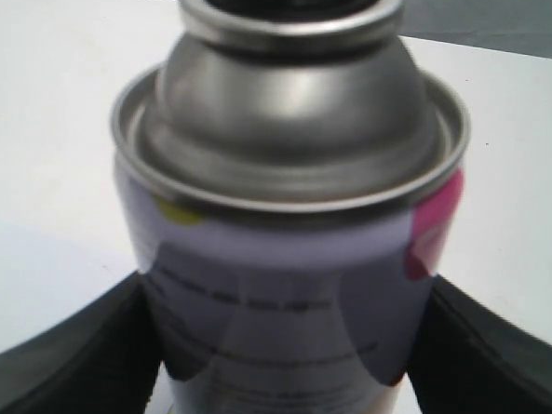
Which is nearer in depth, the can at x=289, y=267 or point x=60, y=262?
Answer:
the can at x=289, y=267
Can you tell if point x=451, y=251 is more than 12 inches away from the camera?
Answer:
no
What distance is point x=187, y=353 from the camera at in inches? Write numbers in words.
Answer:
four inches
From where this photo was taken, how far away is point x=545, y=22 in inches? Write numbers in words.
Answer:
twenty-three inches
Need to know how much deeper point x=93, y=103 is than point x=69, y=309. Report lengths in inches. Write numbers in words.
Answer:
five inches
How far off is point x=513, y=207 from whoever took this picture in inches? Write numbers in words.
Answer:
ten inches
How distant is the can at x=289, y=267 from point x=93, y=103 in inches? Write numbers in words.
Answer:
twelve inches
